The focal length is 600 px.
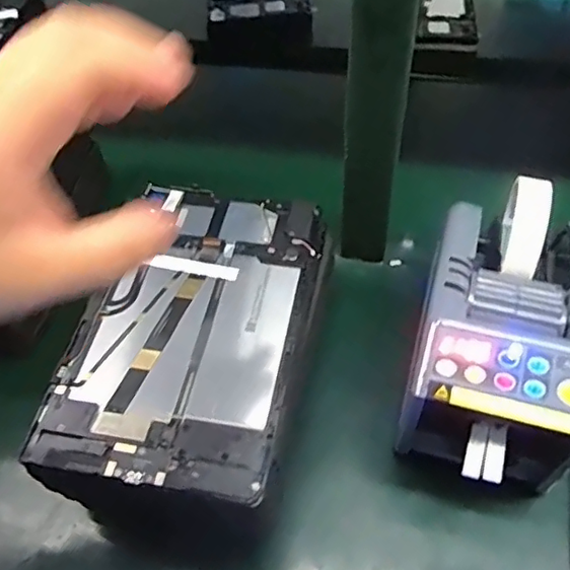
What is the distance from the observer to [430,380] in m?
0.35

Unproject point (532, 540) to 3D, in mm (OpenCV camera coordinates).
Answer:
(174, 179, 417)

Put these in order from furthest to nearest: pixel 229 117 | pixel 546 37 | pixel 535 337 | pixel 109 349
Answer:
pixel 546 37 > pixel 229 117 > pixel 109 349 > pixel 535 337

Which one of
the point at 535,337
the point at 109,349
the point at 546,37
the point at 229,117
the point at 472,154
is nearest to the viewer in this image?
the point at 535,337

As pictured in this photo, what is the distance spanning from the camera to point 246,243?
1.473 feet

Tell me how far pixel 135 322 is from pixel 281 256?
11.6 centimetres

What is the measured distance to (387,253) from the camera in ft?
1.88

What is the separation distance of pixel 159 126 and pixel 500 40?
3.151 ft

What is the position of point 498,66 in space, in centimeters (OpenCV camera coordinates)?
(28.1, -28.8, 78.5)

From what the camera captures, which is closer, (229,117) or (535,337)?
(535,337)

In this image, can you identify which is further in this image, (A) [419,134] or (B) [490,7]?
(B) [490,7]

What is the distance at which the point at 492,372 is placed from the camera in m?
0.35

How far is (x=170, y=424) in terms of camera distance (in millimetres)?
366

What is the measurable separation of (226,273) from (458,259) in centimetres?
16.4

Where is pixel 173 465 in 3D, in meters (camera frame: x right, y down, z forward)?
(-0.065, 0.106, 0.349)

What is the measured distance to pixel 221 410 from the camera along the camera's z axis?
1.223 feet

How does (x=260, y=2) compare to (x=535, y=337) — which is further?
(x=260, y=2)

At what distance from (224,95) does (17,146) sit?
1.720ft

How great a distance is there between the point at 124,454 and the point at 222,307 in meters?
0.12

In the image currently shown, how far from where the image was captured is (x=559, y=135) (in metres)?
0.77

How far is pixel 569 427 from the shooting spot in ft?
1.09

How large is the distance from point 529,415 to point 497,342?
4.5 cm

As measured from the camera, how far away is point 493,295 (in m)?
0.39
